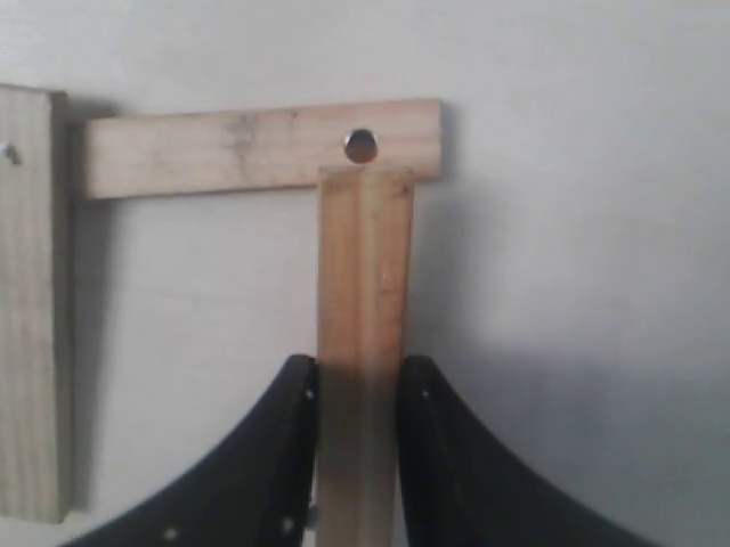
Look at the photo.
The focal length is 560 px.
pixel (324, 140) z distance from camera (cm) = 12.3
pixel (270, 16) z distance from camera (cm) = 13.1
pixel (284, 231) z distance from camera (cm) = 13.8
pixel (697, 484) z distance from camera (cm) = 14.6
